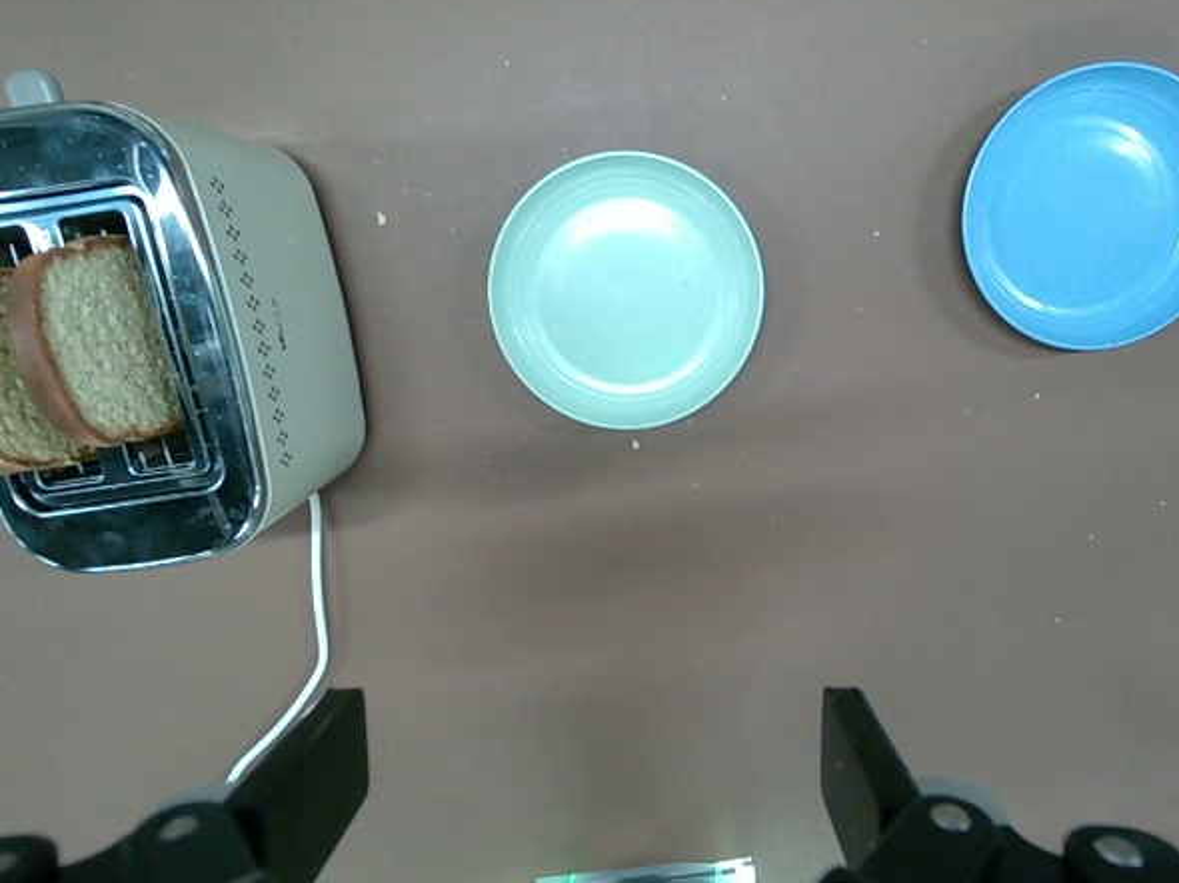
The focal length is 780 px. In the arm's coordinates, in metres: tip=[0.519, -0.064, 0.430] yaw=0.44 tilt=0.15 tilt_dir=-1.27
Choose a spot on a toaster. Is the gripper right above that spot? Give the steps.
Toaster: at (214, 208)
Where the gripper would land: (643, 360)
Error right in the image ≈ -0.225 m
Error up in the image ≈ 0.114 m
Image right, in the arm's axes = (cos(yaw), sin(yaw)) = (cos(0.44), sin(0.44)) = (0.905, 0.426)
Image up, in the arm's axes = (-sin(yaw), cos(yaw)) = (-0.426, 0.905)
Move = error right · image right + error up · image up = -0.225 · (0.905, 0.426) + 0.114 · (-0.426, 0.905) = (-0.252, 0.007) m
New position = tip + move = (0.519, -0.064) + (-0.252, 0.007) = (0.267, -0.057) m
Distance to move = √((-0.252)² + 0.007²) = 0.252 m
Lined up (within 0.02 m)? 0.252 ≥ 0.02, so no
